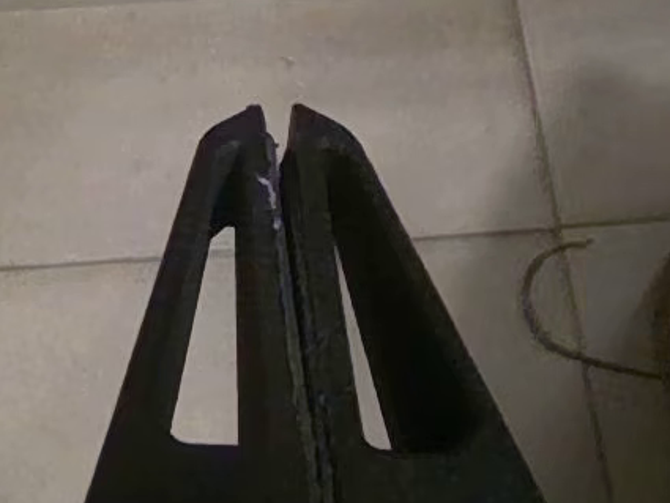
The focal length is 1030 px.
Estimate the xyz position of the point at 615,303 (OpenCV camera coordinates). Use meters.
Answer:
(0.212, 0.038, 0.847)

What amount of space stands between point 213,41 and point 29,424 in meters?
0.352

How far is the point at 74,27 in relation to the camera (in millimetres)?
863

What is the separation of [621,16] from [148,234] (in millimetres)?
441

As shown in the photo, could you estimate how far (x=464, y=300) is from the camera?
33.08 inches

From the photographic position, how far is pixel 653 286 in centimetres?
85.9

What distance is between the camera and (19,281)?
80.3 cm

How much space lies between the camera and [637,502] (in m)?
0.810

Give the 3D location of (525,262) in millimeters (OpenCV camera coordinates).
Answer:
(145, 7, 848)

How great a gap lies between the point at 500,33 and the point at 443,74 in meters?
0.063

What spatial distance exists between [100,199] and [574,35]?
42.2 centimetres

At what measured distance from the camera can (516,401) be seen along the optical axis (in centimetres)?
82.5

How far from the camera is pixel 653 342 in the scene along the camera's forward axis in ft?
2.791

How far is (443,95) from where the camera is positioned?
2.877ft

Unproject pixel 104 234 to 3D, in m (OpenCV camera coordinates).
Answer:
(-0.188, -0.015, 0.821)

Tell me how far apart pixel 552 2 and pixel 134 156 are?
380mm

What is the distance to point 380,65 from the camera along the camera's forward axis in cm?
87.9

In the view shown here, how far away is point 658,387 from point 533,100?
246 mm
